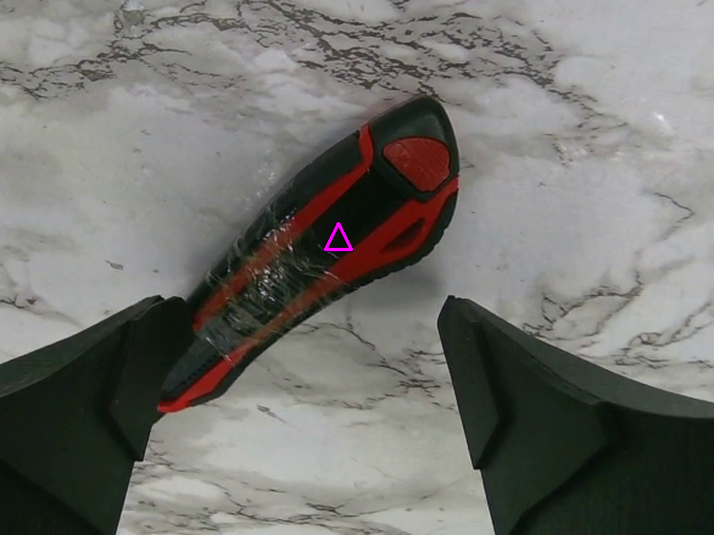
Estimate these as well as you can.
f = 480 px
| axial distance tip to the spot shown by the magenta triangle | 0.3 inches. |
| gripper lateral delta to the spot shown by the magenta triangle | Right 0.4 inches. |
